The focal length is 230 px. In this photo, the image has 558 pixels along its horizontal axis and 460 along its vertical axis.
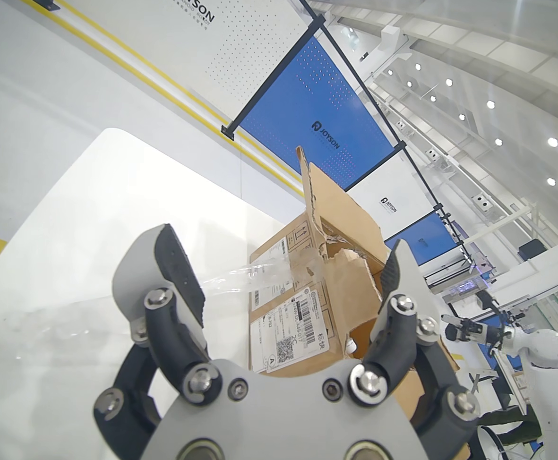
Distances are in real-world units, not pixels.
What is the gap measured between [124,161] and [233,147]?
5.882 feet

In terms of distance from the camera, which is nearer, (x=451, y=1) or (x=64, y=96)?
(x=64, y=96)

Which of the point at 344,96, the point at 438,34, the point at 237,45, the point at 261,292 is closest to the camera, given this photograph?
the point at 261,292

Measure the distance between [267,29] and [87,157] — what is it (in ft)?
6.009

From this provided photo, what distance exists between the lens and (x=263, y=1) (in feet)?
4.731

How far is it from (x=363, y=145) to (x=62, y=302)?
8.432 feet

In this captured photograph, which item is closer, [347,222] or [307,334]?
[307,334]

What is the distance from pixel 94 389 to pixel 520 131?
7898 millimetres

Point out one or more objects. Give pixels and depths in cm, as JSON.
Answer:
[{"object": "box", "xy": [299, 307], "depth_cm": 29.8}]

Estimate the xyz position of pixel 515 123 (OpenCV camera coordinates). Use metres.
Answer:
(5.669, -2.562, 4.819)

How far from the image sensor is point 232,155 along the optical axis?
1.958m

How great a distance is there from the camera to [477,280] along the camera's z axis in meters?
4.462

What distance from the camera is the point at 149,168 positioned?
402 mm

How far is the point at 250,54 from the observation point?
167.7cm

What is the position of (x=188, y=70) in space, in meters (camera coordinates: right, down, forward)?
(-0.707, -1.245, 1.732)

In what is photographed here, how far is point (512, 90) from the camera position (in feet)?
15.171

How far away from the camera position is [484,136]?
5.739 m

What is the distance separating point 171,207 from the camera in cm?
39.0
